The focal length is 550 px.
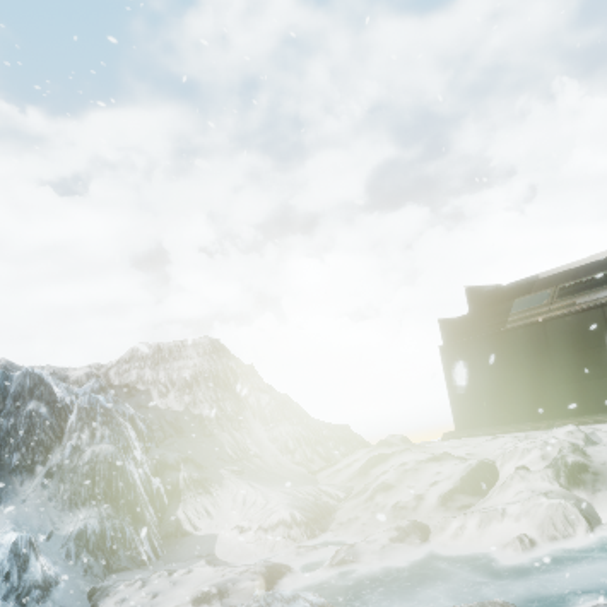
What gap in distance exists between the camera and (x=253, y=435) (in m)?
15.8

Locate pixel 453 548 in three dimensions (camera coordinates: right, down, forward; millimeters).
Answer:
(2262, 3718, 7702)

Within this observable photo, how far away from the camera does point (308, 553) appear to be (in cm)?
893

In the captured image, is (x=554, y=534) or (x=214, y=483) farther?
(x=214, y=483)

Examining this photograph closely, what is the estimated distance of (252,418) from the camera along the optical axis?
16.4 meters

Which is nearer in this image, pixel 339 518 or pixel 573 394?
pixel 339 518

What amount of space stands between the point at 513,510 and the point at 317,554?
3.34 m

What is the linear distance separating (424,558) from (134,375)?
12445 mm

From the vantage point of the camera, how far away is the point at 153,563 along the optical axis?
994 cm

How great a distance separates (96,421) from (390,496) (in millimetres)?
7390

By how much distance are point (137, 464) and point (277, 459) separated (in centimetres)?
402

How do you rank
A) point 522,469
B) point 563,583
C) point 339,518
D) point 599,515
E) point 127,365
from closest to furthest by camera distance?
point 563,583 → point 599,515 → point 522,469 → point 339,518 → point 127,365

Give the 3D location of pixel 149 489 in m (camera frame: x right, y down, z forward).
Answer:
(-3.46, 4.32, 12.13)

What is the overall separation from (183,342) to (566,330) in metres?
11.9

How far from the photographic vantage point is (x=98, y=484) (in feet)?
37.3

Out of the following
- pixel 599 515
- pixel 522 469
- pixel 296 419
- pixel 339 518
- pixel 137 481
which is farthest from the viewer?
pixel 296 419

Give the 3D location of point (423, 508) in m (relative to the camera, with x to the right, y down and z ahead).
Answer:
(2.15, 3.74, 9.31)

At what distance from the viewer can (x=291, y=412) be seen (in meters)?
16.8

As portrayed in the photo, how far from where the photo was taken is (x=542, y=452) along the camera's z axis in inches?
376

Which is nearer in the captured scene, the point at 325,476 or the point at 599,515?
the point at 599,515

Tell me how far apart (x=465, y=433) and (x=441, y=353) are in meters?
2.76

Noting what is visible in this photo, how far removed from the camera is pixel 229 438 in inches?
607

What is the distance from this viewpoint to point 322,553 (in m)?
8.86
